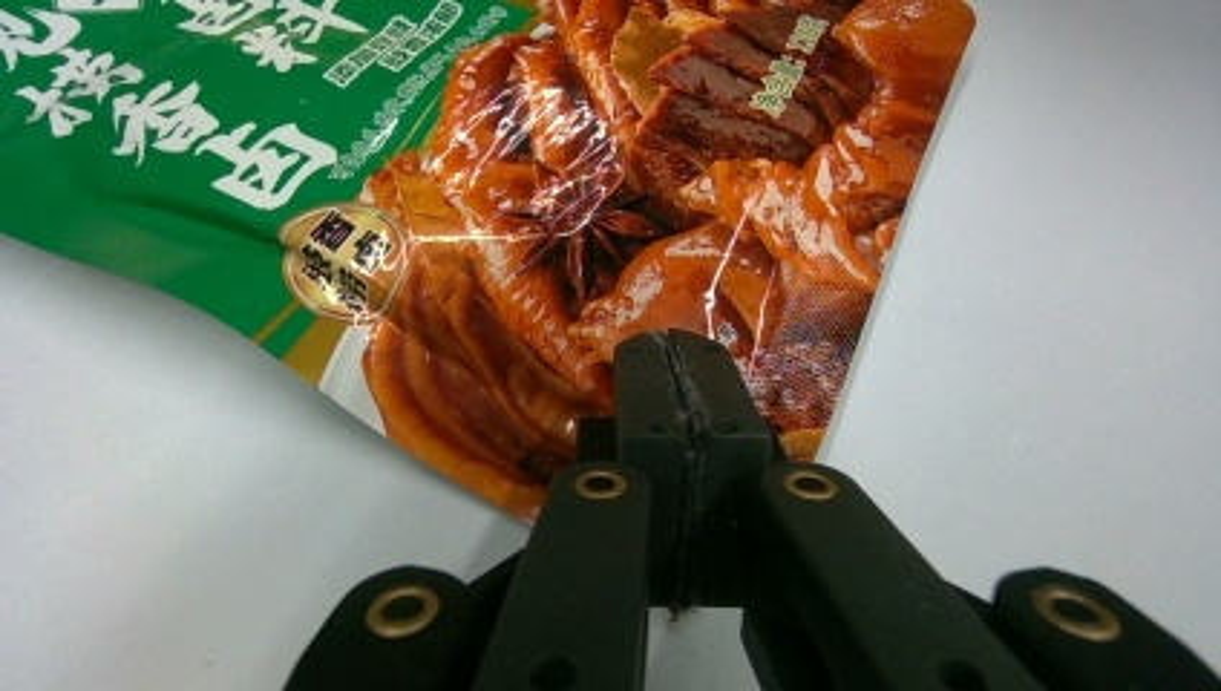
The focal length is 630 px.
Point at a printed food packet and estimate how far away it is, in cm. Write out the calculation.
Pixel: (649, 179)
Edge pixels: (84, 259), (885, 259)
Apparent size = 885 - 84 = 801 px
Actual size ≈ 16.1 cm
Distance = focal length · actual size / apparent size = 630 · 16.1 / 801 = 12.7 cm
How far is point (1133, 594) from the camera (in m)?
0.106
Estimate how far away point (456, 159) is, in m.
0.131
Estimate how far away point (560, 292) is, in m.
0.119
